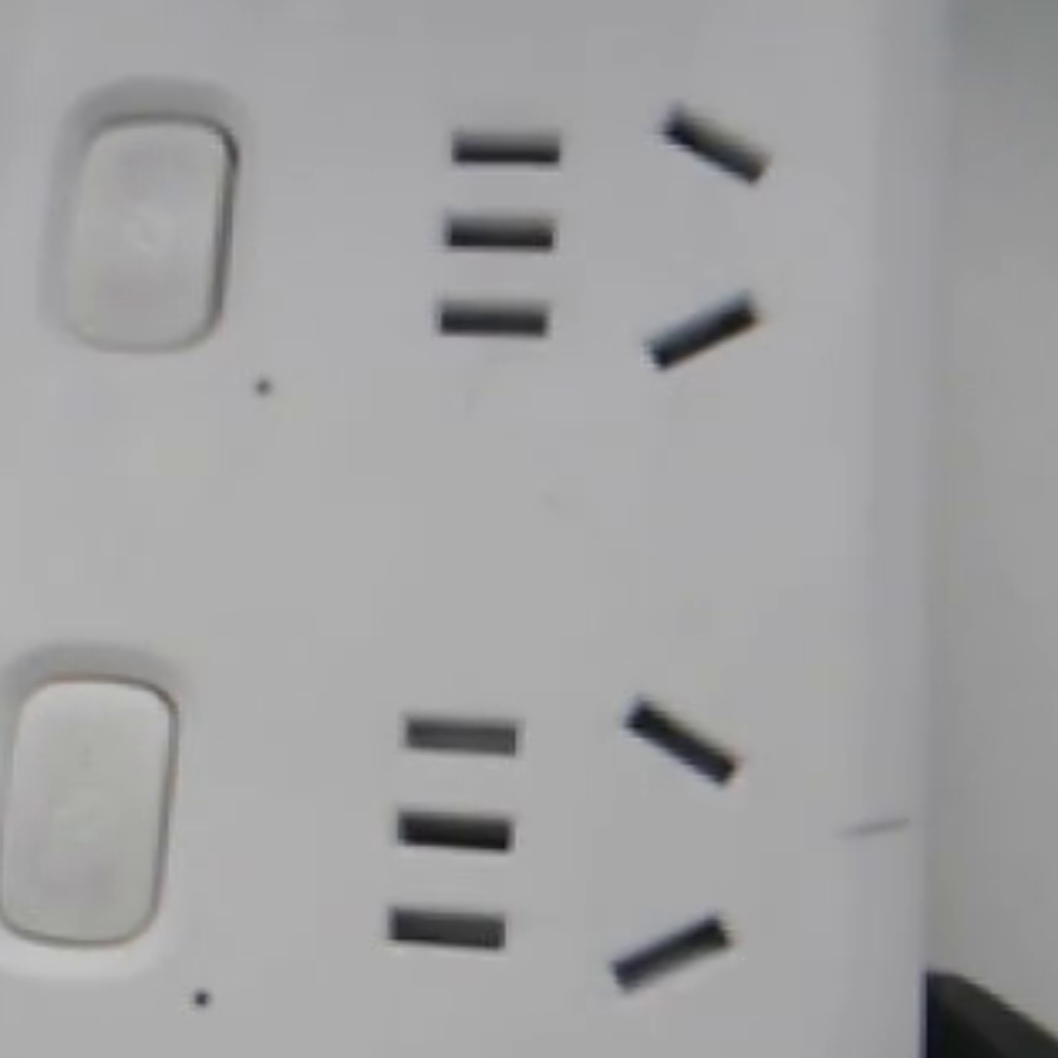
To avoid crossing, the arm entering from the image's left edge should take which object, the power strip or the switch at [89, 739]?
Answer: the switch
From the camera's view, would pushing the power strip on its right side make it slide toward the switch?
Answer: yes
With pixel rows counted downward from the top edge, which has the smaller row number, the switch or the power strip?
Answer: the switch
Going from the top of the image toward the bottom, which do you get to later: the switch or the power strip?
Answer: the power strip
